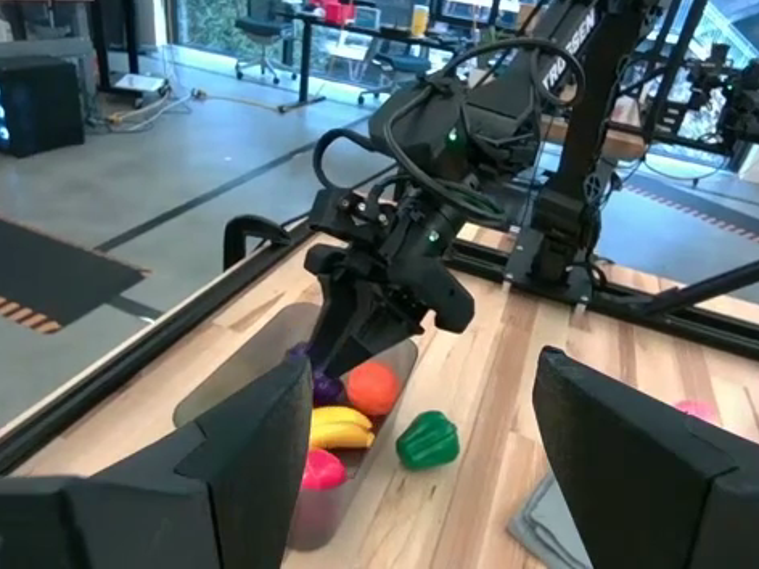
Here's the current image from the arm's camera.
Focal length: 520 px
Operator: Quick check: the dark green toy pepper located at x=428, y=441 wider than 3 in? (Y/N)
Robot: N
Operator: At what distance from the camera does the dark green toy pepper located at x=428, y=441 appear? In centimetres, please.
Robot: ~44.7 cm
